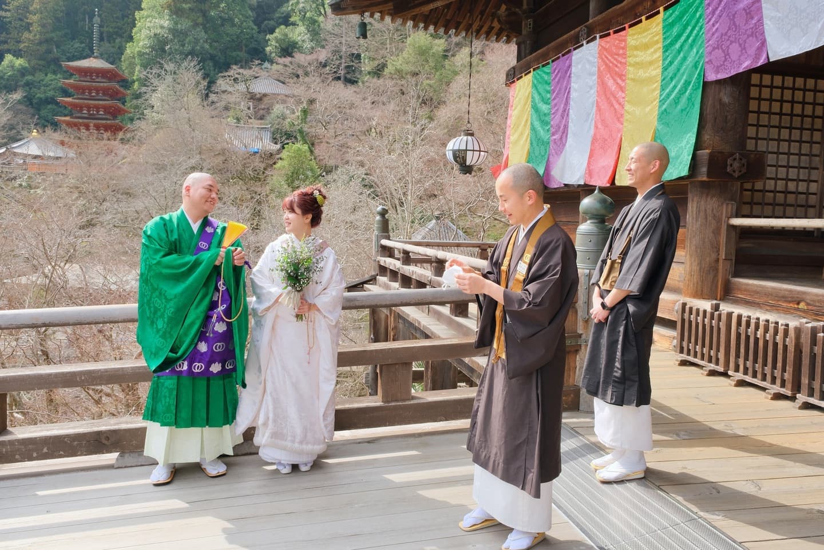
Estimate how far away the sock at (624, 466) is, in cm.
359.5
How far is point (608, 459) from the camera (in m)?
3.679
